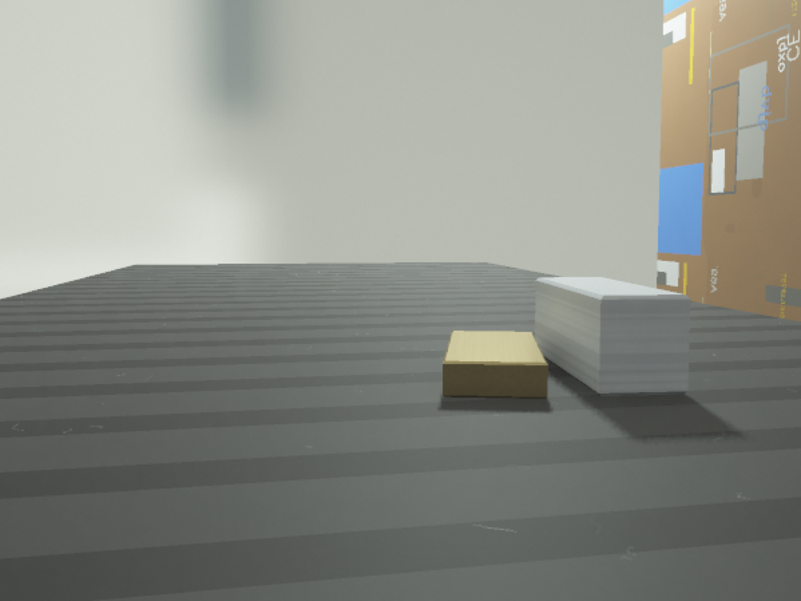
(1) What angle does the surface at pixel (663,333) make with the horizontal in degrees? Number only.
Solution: 90
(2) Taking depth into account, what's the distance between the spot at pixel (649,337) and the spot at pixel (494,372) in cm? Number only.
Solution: 5
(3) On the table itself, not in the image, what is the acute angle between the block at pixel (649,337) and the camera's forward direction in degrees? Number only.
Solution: 4
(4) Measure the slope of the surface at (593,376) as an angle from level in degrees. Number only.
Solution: 90
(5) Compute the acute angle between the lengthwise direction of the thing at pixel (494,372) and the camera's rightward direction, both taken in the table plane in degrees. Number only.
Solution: 84
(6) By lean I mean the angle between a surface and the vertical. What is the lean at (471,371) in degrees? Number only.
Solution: 1
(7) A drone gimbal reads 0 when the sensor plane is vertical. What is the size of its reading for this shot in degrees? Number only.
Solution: 6
